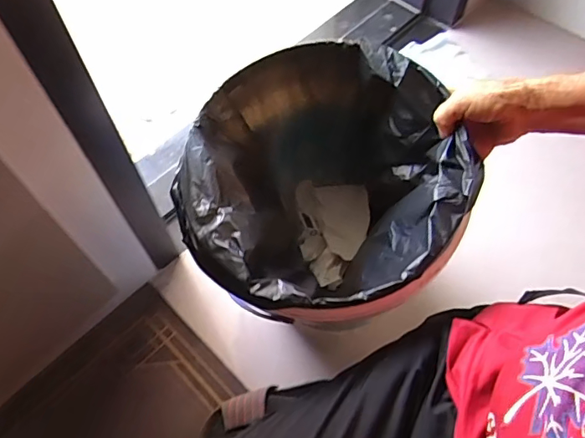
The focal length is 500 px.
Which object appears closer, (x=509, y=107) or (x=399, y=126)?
(x=509, y=107)

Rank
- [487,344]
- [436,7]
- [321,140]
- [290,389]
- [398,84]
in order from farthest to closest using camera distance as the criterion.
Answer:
[436,7], [290,389], [321,140], [398,84], [487,344]

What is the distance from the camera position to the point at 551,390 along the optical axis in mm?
301

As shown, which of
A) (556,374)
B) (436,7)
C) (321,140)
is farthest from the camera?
(436,7)

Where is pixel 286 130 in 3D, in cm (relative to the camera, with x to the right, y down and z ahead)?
(-0.8, -11.2, 62.8)

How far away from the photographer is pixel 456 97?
1.592ft

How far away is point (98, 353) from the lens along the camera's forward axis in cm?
79.1

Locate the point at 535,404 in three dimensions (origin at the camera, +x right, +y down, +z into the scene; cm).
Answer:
(14.6, 11.2, 30.8)

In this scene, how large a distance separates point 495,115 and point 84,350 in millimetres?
693

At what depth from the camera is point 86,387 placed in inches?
30.60

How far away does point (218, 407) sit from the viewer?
72.5cm

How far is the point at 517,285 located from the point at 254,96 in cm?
68.3

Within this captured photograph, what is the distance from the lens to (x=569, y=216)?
0.925 metres

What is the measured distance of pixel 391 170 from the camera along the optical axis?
1.932 feet

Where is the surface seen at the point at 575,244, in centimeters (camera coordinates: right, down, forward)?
(52.0, 4.7, 94.4)

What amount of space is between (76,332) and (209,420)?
0.824 feet

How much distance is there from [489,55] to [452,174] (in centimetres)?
74.1

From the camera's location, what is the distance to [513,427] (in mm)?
315

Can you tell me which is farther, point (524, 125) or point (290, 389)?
point (290, 389)

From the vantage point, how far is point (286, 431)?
40.9 centimetres

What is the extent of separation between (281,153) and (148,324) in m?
0.370

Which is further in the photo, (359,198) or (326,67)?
(359,198)

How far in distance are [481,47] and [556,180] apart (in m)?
0.371
